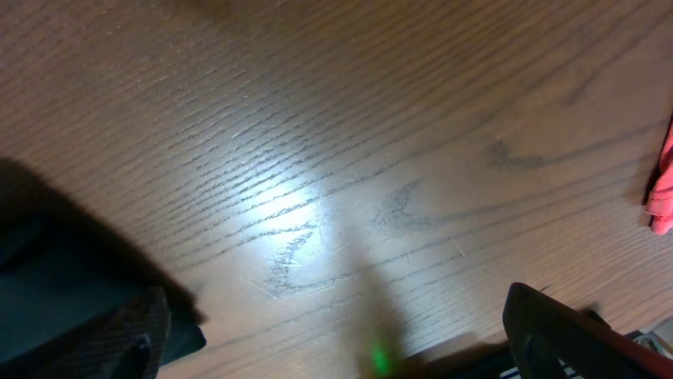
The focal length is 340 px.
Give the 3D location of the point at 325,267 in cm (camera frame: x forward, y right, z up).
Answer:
(24.0, -0.6, -5.6)

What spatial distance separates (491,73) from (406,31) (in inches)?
2.22

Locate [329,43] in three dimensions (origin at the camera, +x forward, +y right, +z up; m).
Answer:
(0.173, -0.002, 0.073)

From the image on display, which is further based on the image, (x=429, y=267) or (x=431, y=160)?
(x=429, y=267)

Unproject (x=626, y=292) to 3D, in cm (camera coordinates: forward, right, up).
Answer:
(29.9, 25.9, -9.2)

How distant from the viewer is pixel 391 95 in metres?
0.19

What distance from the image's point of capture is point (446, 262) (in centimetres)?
25.3

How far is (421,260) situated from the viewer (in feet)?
0.81

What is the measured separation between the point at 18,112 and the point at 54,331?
14.1 centimetres

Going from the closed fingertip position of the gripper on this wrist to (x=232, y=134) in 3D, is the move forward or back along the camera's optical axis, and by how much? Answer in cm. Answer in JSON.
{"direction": "forward", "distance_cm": 9.3}

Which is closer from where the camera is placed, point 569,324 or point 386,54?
point 569,324

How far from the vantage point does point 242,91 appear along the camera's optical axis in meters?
0.18

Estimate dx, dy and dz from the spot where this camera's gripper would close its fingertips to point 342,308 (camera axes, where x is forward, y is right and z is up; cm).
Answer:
(16.6, 0.7, -5.8)

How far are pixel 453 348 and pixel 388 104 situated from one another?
0.764 ft

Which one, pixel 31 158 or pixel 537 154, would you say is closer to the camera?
pixel 31 158

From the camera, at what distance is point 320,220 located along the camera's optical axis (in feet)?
0.72

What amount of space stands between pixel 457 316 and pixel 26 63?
1.058 feet

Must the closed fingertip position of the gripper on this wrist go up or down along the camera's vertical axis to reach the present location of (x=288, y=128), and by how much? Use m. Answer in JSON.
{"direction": "up", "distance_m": 0.068}

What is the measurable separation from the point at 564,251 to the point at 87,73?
333 mm

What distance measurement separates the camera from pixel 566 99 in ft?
0.67

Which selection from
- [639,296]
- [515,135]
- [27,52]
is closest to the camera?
[27,52]

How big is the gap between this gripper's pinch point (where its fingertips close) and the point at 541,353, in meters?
0.05

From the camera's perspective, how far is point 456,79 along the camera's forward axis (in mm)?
190

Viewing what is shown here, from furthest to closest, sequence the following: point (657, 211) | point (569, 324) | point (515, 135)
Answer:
point (657, 211) > point (515, 135) > point (569, 324)

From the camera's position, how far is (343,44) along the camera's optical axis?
0.17 metres

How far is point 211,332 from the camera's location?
253 millimetres

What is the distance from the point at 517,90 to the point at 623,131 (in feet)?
0.28
